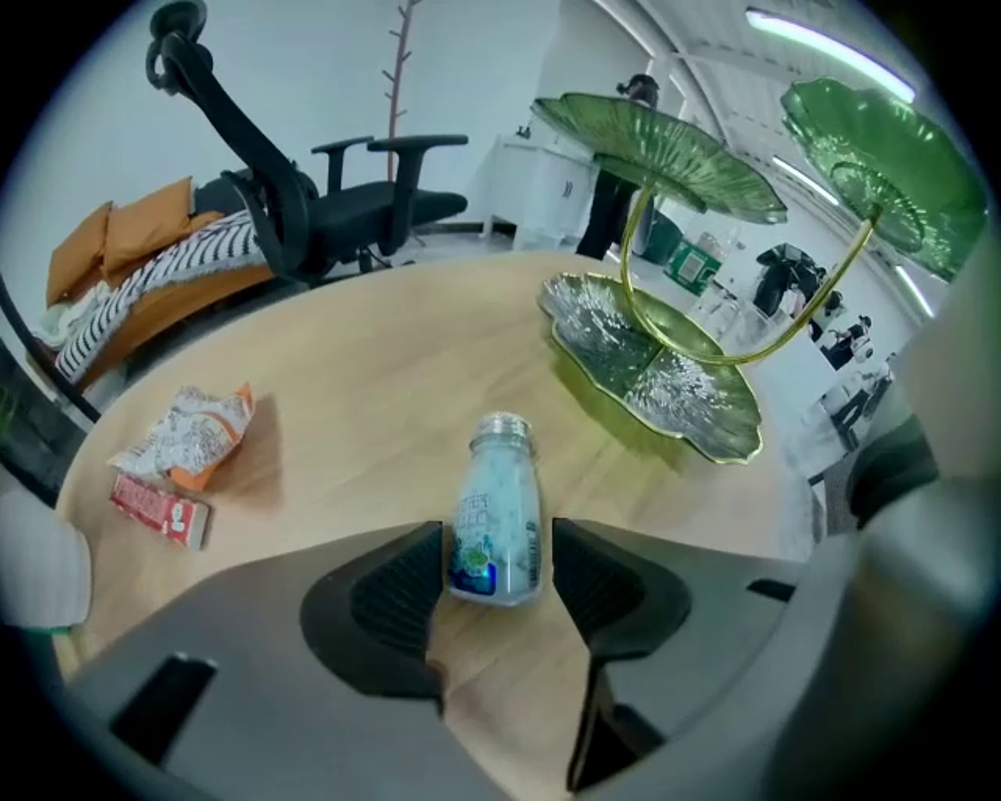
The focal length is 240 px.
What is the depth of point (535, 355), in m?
0.195
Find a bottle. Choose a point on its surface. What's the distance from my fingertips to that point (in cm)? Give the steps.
Where the fingertips would meet: at (514, 511), depth: about 11.0 cm
Bottle: at (498, 477), depth: about 9.7 cm
Ahead = object depth - fingertip depth = 9.7 - 11.0 = -1.3 cm
Right of the fingertips: about -0.8 cm
Down from the fingertips: about -2.2 cm
Total distance = sqrt(ahead^2 + right^2 + down^2) = sqrt((-1.3)^2 + (-0.8)^2 + (-2.2)^2) = 2.7 cm
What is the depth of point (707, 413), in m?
0.169
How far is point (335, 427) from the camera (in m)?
0.124
